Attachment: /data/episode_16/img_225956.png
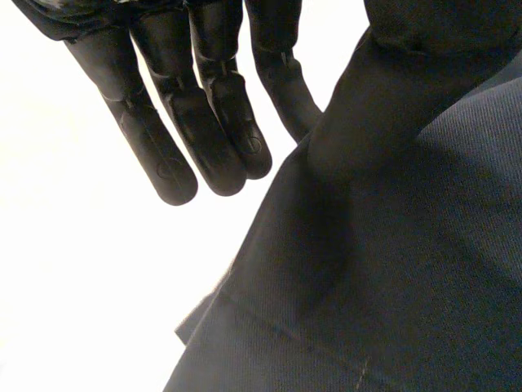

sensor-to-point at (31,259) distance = 56.1 cm
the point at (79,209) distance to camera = 58.1 cm
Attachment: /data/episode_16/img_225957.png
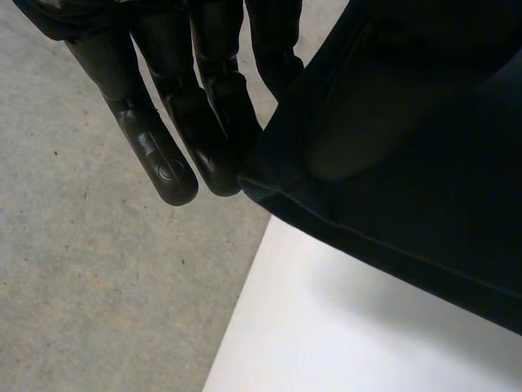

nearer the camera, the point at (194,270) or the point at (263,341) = The point at (263,341)
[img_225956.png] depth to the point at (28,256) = 55.9 cm
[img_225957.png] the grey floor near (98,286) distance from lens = 43.2 cm
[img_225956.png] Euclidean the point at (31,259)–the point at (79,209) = 11.7 cm
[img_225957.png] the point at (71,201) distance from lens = 42.9 cm
